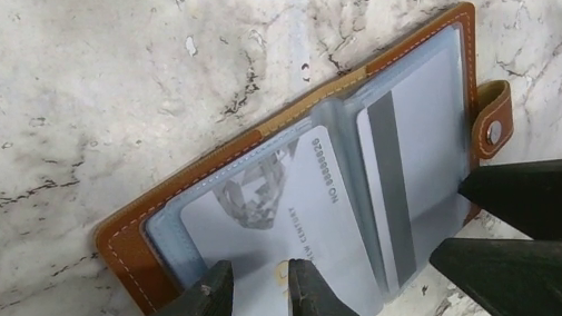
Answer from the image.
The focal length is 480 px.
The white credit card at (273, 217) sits 1.8 cm from the gripper's fingertips.
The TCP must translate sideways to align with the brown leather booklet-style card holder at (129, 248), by 3.5 cm left.
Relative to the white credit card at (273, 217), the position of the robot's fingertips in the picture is lower.
